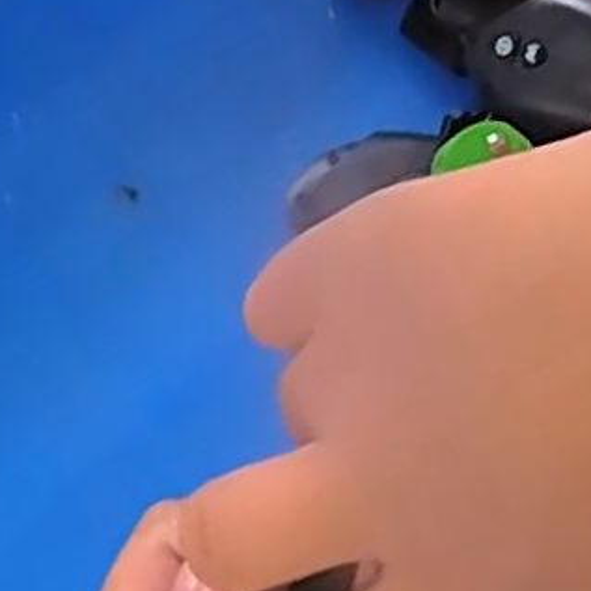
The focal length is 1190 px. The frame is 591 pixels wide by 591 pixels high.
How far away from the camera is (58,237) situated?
419 millimetres

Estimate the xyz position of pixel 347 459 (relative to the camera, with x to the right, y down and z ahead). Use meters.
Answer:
(0.009, 0.027, 0.197)

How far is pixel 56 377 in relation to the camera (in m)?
0.410

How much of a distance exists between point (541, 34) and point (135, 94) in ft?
0.486

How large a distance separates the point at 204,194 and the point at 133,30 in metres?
0.070

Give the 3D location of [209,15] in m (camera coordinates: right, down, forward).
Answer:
(-0.032, -0.105, 0.440)

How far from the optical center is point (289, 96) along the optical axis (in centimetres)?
43.1

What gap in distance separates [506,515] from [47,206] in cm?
27.1

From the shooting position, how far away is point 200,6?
440mm

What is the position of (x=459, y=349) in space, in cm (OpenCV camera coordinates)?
(2.7, 0.9, 19.3)

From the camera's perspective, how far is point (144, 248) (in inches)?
16.52

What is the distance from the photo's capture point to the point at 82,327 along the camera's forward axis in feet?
1.359

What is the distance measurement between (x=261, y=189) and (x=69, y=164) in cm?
6.9

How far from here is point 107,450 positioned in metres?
0.407

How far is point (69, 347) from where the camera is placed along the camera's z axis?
41.3 centimetres

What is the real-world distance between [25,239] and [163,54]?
85 mm

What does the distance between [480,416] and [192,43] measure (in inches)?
11.01

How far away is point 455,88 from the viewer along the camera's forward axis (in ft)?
1.365
